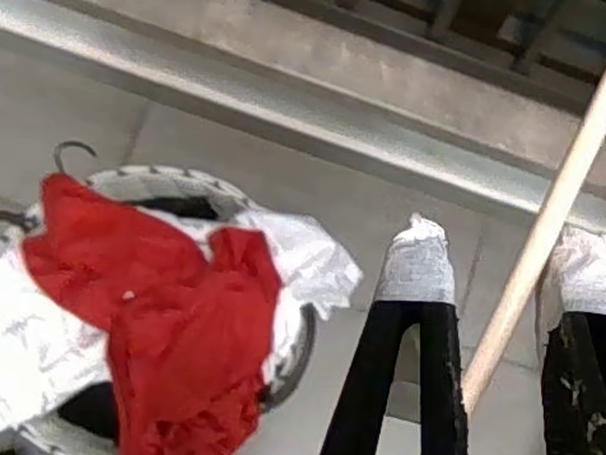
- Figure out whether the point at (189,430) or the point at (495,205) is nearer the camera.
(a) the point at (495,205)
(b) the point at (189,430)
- (b) the point at (189,430)
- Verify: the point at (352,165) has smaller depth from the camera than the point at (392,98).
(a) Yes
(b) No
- (b) No
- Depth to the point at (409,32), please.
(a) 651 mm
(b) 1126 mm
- (b) 1126 mm
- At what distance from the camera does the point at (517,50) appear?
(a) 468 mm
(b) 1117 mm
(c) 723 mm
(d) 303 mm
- (b) 1117 mm
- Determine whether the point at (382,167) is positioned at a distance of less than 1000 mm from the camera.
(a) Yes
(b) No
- (b) No
